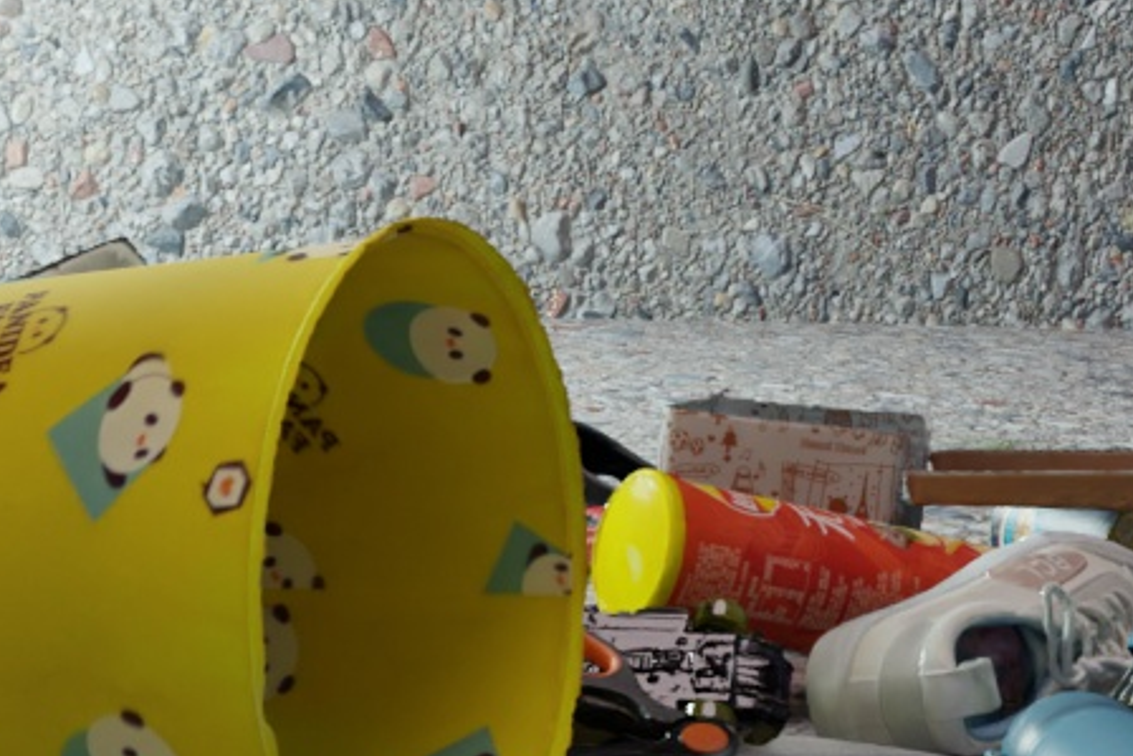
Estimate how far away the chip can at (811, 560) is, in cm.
107.3
